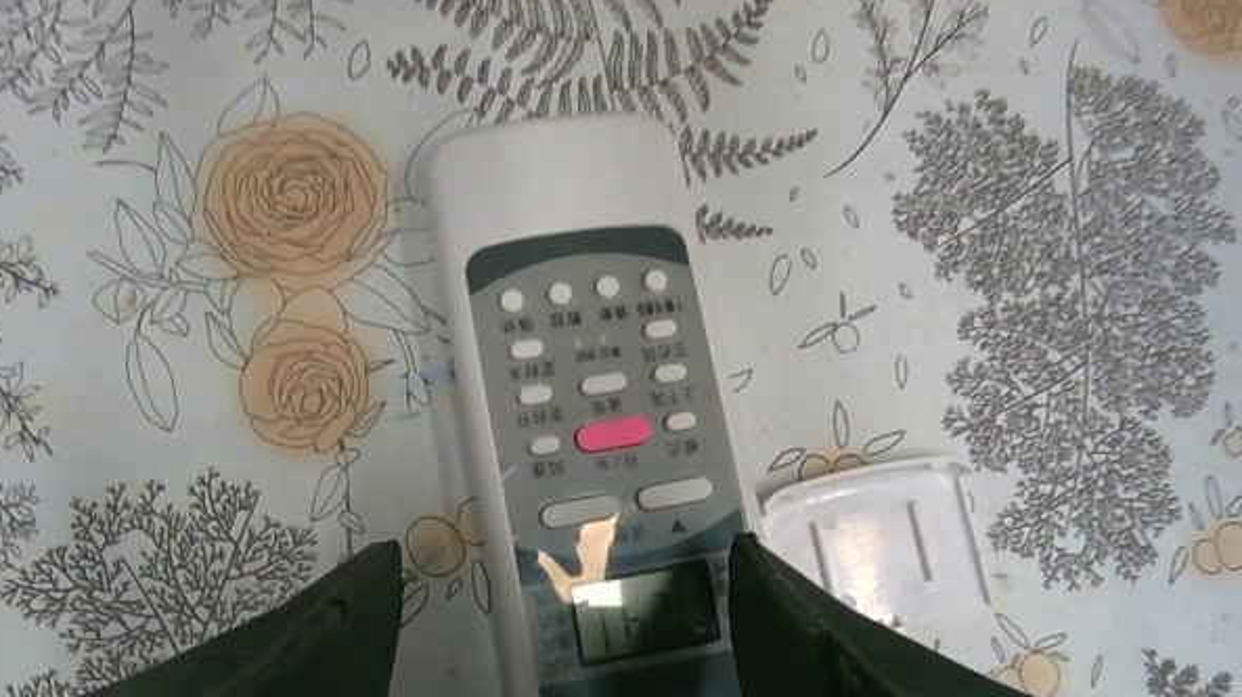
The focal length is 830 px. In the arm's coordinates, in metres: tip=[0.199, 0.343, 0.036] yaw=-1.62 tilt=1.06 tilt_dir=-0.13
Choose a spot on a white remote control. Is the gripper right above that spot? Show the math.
White remote control: at (616, 499)
Where the gripper would land: (561, 562)
Error right in the picture ≈ 0.009 m
Error up in the picture ≈ 0.012 m
Picture right, in the arm's axes = (cos(yaw), sin(yaw)) = (cos(-1.62), sin(-1.62)) = (-0.049, -0.999)
Picture up, in the arm's axes = (-sin(yaw), cos(yaw)) = (0.999, -0.049)
Move = error right * picture right + error up * picture up = 0.009 * (-0.049, -0.999) + 0.012 * (0.999, -0.049) = (0.012, -0.010) m
Goal = tip + move = (0.199, 0.343) + (0.012, -0.010) = (0.211, 0.333) m
Length of the move = sqrt(0.012^2 + (-0.010)^2) = 0.016 m
Lined up (within 0.02 m)? 0.016 < 0.02, so yes
